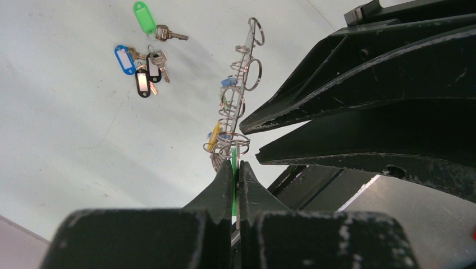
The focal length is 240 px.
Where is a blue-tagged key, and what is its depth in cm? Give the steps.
Pixel: (123, 55)
Edges: (118, 45), (132, 74)
Size in pixels = √((132 − 118)² + (74 − 45)²) = 32 px
Real size ≈ 5.0 cm
Depth = focal length × real size / size in pixels = 240 × 5.0 / 32 = 37.5 cm
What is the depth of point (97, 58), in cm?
39.7
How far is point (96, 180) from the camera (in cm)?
46.6
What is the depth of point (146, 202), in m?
0.48
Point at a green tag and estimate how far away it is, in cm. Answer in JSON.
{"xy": [144, 16], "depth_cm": 37.7}
